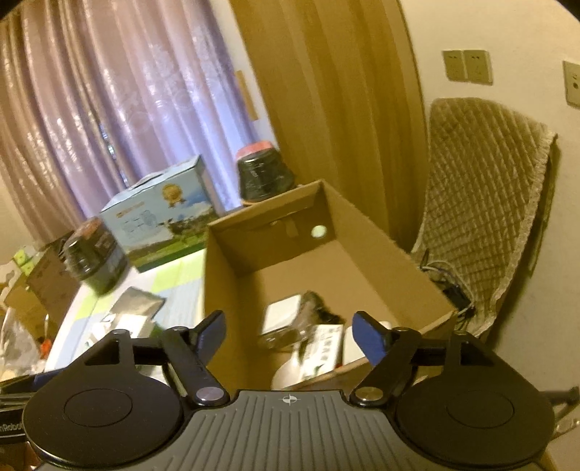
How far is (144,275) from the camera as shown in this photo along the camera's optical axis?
25.30 inches

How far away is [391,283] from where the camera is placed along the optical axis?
1.038 feet

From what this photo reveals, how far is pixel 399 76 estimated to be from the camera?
657 millimetres

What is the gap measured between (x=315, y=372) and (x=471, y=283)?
61.9cm

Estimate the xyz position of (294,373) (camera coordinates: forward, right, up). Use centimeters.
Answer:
(30.7, 0.8, -14.8)

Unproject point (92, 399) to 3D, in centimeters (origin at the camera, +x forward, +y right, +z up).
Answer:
(4.5, -4.6, -3.5)

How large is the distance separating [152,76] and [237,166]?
1150mm

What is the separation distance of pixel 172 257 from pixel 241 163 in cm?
29.4

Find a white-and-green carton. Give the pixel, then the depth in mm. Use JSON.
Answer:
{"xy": [327, 348], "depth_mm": 313}

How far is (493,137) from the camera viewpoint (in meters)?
0.447

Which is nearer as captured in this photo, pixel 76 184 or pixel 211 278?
pixel 211 278

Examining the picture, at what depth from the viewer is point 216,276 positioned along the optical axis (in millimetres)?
378

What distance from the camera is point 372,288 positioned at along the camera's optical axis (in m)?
0.402

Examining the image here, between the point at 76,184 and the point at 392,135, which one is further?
the point at 76,184

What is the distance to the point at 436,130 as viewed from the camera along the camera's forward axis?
2.088 feet

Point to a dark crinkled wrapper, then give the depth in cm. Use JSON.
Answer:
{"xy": [319, 312], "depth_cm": 36.9}

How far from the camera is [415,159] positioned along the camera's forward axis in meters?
0.824

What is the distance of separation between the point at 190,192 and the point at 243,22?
47.4 cm

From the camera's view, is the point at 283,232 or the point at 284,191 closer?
the point at 283,232
